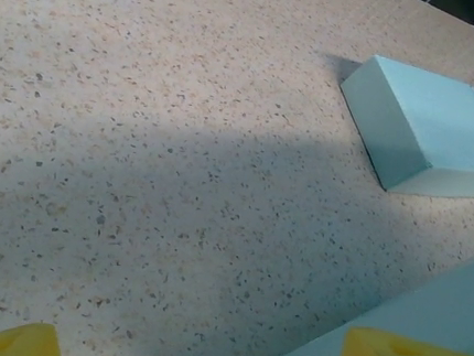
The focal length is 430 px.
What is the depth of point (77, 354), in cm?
17.3
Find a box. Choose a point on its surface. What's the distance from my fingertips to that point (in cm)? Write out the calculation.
Where the fingertips would meet: pixel (199, 348), depth ≈ 9.3 cm
Box: pixel (432, 139), depth ≈ 32.2 cm
Forward = object depth - fingertip depth = 32.2 - 9.3 = 22.9 cm
Right of the fingertips ≈ 17.9 cm
Down from the fingertips ≈ -7.3 cm
Total distance = √(forward² + right² + down²) = √(22.9² + 17.9² + (-7.3)²) = 30.0 cm
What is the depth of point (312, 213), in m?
0.282
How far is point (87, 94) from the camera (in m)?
0.234
